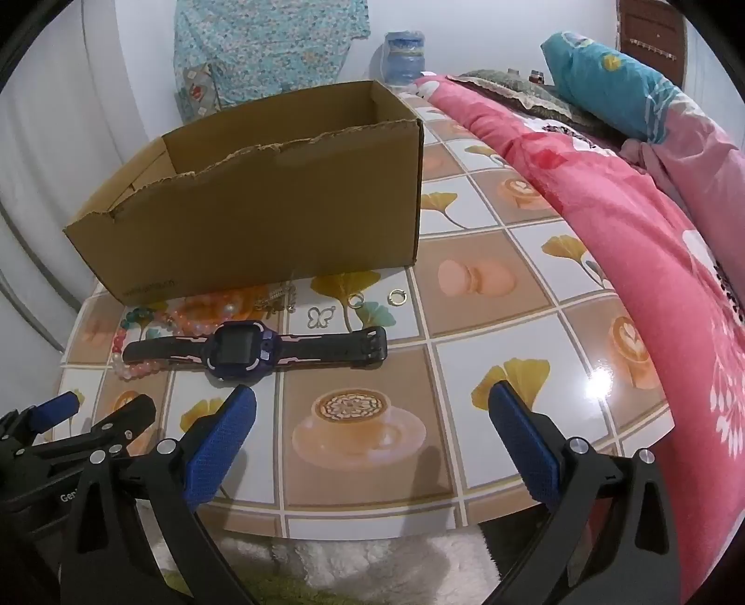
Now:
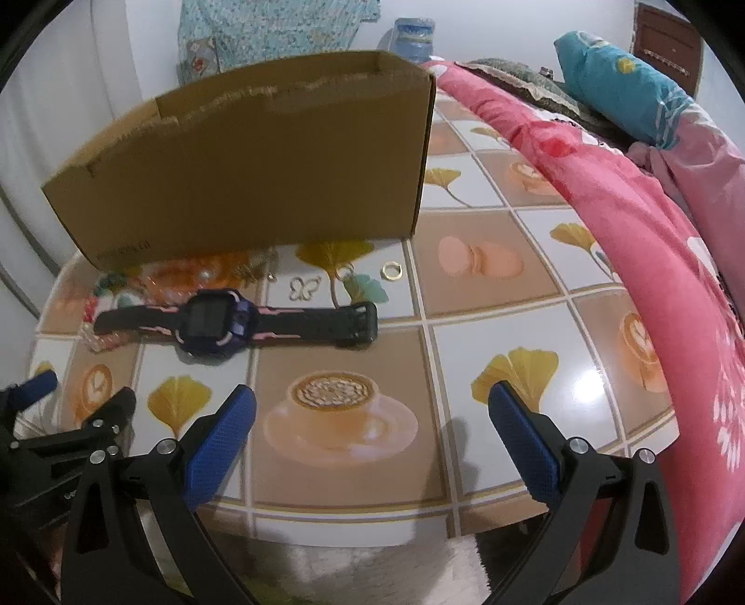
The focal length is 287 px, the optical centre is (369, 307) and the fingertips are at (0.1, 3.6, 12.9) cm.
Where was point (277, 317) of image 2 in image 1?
[298, 343]
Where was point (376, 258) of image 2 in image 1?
[383, 286]
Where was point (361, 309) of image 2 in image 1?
[371, 333]
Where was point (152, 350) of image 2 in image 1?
[183, 376]
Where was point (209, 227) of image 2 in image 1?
[229, 265]
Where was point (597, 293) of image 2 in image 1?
[587, 302]
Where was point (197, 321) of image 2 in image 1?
[225, 349]
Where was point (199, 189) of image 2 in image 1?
[218, 233]
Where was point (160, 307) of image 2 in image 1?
[189, 338]
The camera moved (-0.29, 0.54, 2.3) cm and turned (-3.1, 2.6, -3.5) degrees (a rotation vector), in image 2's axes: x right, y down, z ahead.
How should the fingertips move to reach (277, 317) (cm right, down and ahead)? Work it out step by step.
In image 1: (298, 343)
Lens distortion: small
Corrected for the turn = (298, 343) rotated by (3.1, -2.6, 3.5) degrees = (283, 323)
Disparity in x = 283 - 277 = 6 px, too small to triangulate
Depth by eye ≈ 15.3 cm
Right of the camera ≈ -5.1 cm
Down from the camera ≈ 0.5 cm
From the fingertips = (right, down, depth) - fingertips = (-5.1, 0.5, 15.3) - (0.1, 3.6, 12.9) = (-5.2, -3.1, 2.4) cm
Between the fingers? no
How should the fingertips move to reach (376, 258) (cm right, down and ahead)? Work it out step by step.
In image 1: (383, 286)
Lens distortion: small
Corrected for the turn = (383, 286) rotated by (3.1, -2.6, 3.5) degrees = (372, 271)
Disparity in y = 271 - 258 = 13 px
Pixels from centre = 271 - 307 = -36 px
Depth = (focal length · move down - pixels from centre · move ahead) / disparity = (287 · 0.54 - (-36) · 2.3) / 13 = (154.98 - (-82.8)) / 13 = 237.78 / 13 = 18.3 cm
Right of the camera = (x - centre x) · depth / focal length = (376 - 369) · 18.3 / 287 = 0.4 cm
Down from the camera = (y - centre y) · depth / focal length = (258 - 307) · 18.3 / 287 = -3.1 cm
From the fingertips = (right, down, depth) - fingertips = (0.4, -3.1, 18.3) - (0.1, 3.6, 12.9) = (0.3, -6.7, 5.4) cm
Between the fingers? no
